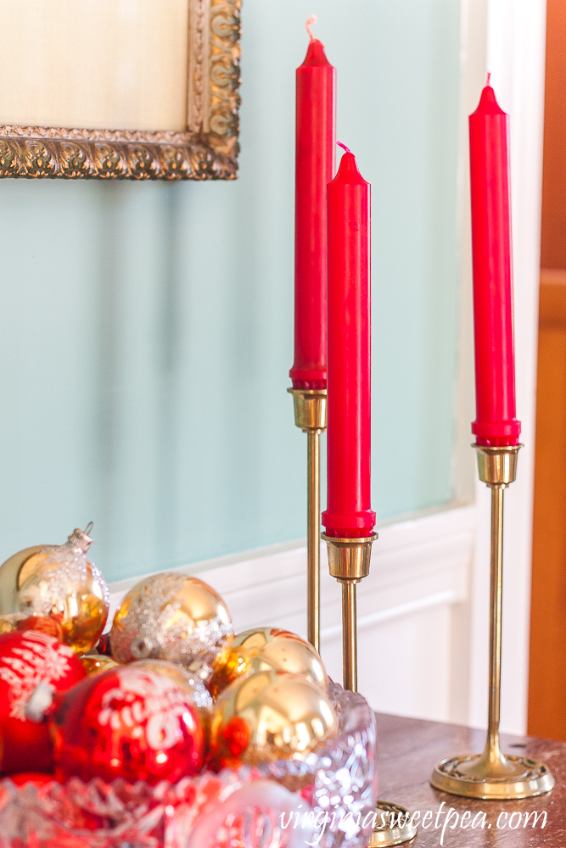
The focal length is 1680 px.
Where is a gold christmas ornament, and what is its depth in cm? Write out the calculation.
Location: (270, 719)
Edge pixels: (210, 733), (331, 705)
Size in pixels = sqrt((331 - 210)^2 + (733 - 705)^2) = 124 px
Actual size ≈ 5.3 cm
Depth = focal length * actual size / size in pixels = 1680 * 5.3 / 124 = 71.8 cm
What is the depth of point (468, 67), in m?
1.365
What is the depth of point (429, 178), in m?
1.339
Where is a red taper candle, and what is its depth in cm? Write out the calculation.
Location: (350, 356)
Edge pixels: (343, 146), (350, 536)
Size in pixels = sqrt((350 - 343)^2 + (536 - 146)^2) = 390 px
Actual size ≈ 20.8 cm
Depth = focal length * actual size / size in pixels = 1680 * 20.8 / 390 = 89.6 cm
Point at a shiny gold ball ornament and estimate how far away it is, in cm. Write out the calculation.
Location: (172, 622)
Edge pixels: (114, 620), (232, 626)
Size in pixels = sqrt((232 - 114)^2 + (626 - 620)^2) = 118 px
Actual size ≈ 5.7 cm
Depth = focal length * actual size / size in pixels = 1680 * 5.7 / 118 = 81.2 cm
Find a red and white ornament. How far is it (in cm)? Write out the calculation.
Location: (126, 728)
Edge pixels: (52, 727), (203, 732)
Size in pixels = sqrt((203 - 52)^2 + (732 - 727)^2) = 151 px
Actual size ≈ 6.1 cm
Depth = focal length * actual size / size in pixels = 1680 * 6.1 / 151 = 67.9 cm
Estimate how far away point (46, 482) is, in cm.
102.2
